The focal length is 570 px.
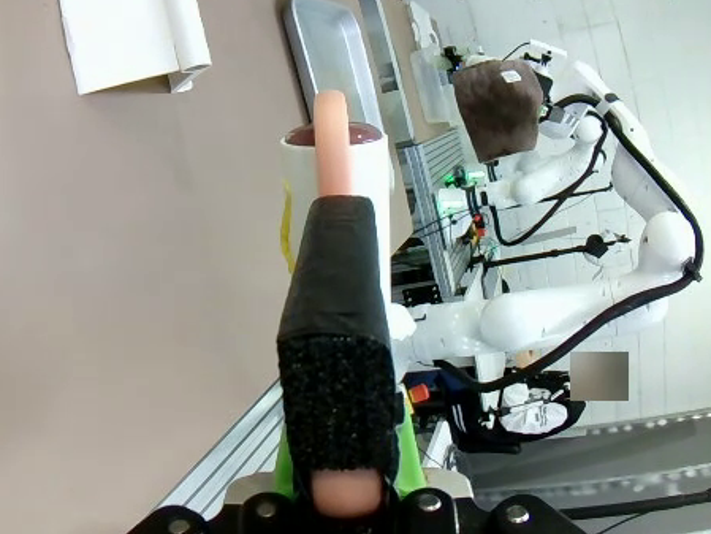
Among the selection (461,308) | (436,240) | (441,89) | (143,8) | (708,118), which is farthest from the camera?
(708,118)

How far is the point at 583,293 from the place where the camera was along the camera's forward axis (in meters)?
0.984

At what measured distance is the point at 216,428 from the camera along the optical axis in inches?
20.80

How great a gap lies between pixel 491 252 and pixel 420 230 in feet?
2.487

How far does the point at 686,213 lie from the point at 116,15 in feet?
3.111

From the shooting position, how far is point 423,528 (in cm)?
9.6

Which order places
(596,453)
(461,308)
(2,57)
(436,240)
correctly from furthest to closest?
(596,453), (436,240), (461,308), (2,57)

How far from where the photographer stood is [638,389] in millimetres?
3894

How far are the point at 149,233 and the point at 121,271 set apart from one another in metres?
0.051

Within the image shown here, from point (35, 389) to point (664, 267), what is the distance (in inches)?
38.17

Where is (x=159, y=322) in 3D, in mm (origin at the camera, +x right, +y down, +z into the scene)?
(-169, 49, 475)

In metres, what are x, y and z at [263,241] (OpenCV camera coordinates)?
(-0.106, -0.029, 0.658)

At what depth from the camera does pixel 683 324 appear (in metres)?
3.621

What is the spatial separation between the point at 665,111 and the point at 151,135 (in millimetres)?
3596

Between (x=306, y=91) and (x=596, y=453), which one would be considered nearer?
(x=306, y=91)

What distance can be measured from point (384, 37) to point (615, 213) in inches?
86.42

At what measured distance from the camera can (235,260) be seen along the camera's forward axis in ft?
1.972

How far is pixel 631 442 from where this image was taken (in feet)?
12.709

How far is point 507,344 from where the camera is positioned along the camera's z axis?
1011mm

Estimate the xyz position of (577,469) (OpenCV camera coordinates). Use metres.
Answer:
(1.634, 1.466, 3.815)

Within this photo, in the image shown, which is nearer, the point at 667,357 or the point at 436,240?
the point at 436,240

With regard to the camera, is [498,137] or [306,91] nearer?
[306,91]

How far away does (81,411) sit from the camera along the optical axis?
14.92 inches
